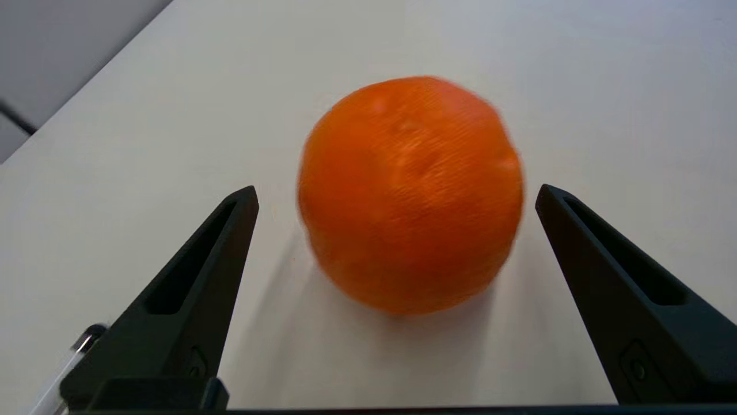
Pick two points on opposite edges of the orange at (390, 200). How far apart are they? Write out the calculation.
Actual size ≈ 6.4 cm
Edge pixels: (304, 222), (521, 168)
Apparent size = √((521 − 304)² + (222 − 168)²) = 224 px
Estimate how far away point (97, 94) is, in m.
0.216
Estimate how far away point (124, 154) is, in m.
0.192
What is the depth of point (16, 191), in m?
0.182
